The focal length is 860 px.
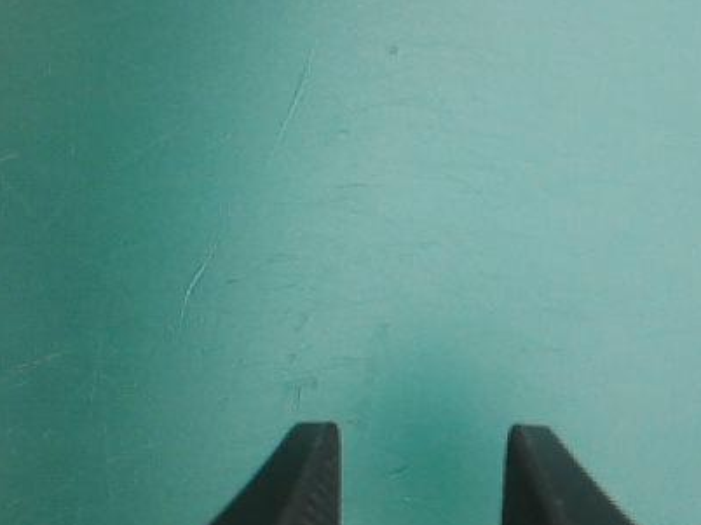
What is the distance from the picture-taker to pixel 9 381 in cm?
32.3

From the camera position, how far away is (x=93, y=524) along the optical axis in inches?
12.35

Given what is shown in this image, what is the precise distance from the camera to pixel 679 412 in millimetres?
302

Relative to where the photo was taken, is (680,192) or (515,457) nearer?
(515,457)

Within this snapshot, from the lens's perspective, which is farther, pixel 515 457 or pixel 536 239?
pixel 536 239

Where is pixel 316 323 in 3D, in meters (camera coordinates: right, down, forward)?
(-0.012, 0.022, 0.317)

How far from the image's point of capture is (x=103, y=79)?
1.102 feet

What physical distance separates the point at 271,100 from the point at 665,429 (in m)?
0.189

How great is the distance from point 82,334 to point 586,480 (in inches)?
10.06

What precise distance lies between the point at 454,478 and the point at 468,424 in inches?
0.77

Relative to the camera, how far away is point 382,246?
1.046 ft

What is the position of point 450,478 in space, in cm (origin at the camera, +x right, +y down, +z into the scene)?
(3.6, 7.7, 30.6)

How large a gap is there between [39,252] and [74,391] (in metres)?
0.053

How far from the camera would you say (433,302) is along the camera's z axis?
31.5 centimetres

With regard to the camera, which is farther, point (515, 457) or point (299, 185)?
point (299, 185)

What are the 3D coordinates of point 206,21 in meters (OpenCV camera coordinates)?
(-0.055, -0.092, 0.336)

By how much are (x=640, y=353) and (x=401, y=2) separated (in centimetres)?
16.0

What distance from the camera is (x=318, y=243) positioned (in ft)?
1.053

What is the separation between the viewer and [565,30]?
324 millimetres

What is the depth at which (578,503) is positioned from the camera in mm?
94

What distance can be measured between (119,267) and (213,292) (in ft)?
0.118
